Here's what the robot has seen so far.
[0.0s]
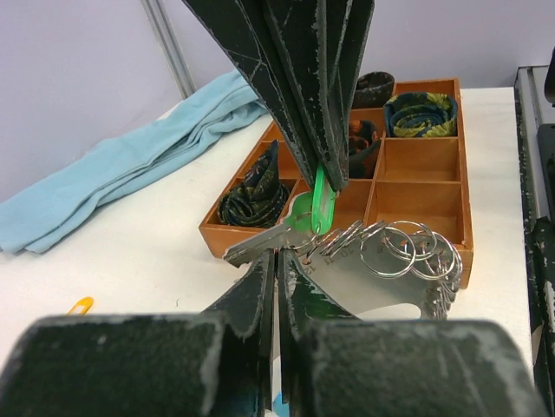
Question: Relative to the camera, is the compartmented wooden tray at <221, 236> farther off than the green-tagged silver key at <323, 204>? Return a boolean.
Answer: true

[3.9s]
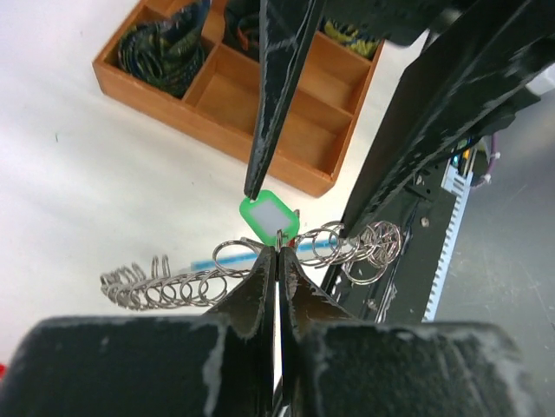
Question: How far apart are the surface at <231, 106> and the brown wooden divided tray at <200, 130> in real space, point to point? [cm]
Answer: 6.0

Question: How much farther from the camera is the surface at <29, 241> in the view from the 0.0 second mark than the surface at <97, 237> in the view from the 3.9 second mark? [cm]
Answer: 16.5

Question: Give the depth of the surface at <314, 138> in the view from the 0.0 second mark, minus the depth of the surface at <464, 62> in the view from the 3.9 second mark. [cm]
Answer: 4.1

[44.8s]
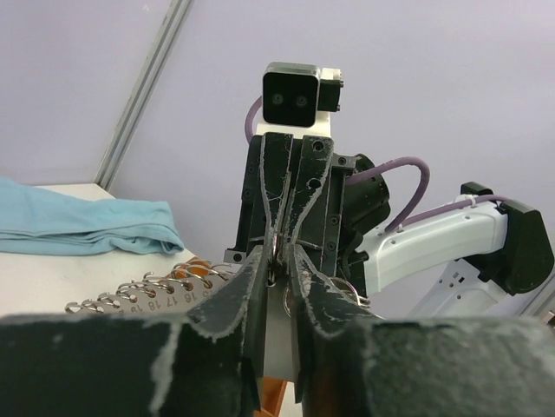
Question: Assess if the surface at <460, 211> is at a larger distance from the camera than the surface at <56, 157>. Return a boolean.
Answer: false

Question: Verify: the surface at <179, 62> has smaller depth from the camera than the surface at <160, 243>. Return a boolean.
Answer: false

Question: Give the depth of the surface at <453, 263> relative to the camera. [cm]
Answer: 44.7

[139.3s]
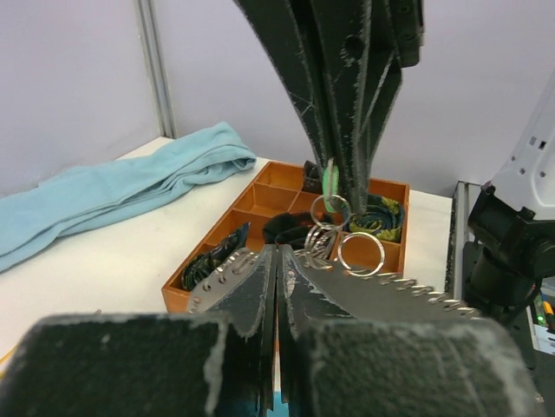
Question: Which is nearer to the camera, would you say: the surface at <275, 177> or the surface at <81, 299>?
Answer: surface at <81, 299>

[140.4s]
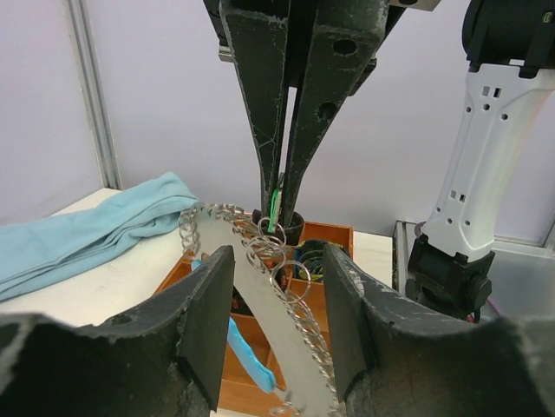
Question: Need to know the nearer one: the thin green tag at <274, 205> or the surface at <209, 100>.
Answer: thin green tag at <274, 205>

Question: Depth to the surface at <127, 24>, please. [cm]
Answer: 70.8

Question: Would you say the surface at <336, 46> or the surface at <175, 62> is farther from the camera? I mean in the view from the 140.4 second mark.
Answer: surface at <175, 62>

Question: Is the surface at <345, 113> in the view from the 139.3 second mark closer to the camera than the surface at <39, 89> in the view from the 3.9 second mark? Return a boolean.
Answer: true

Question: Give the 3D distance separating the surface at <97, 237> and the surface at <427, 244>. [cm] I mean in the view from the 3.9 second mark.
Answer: 36.5

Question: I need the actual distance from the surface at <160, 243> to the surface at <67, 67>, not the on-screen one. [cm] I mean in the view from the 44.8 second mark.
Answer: 39.4

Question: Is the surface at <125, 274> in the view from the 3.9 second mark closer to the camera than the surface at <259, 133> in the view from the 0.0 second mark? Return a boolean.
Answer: true

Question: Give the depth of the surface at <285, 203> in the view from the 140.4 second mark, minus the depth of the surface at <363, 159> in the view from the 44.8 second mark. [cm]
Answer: -13.8

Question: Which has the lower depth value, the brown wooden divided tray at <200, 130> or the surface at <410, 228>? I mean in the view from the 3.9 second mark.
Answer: brown wooden divided tray at <200, 130>

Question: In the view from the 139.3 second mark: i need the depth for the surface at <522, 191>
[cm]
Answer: 32.7

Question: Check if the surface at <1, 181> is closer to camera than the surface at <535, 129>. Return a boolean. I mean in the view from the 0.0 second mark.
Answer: false

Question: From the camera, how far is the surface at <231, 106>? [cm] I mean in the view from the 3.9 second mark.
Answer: 38.9

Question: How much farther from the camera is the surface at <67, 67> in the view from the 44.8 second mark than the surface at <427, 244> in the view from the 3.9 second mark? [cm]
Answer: 24.3

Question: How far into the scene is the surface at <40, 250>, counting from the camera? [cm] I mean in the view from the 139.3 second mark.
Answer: 49.5

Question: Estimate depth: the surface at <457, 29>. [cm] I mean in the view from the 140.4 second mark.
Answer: 56.5

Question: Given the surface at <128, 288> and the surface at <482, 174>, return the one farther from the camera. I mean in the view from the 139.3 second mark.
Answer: surface at <482, 174>

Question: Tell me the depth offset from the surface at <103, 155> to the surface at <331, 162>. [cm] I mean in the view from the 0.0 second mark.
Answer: -44.7

